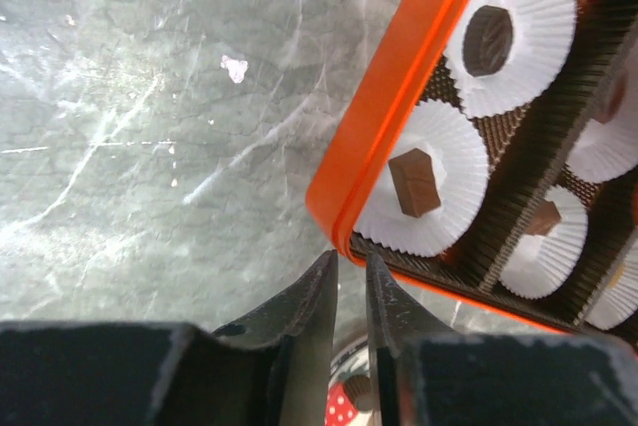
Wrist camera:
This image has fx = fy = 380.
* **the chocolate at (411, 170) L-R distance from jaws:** Right by 30 mm
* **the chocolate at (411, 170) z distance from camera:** 211 mm
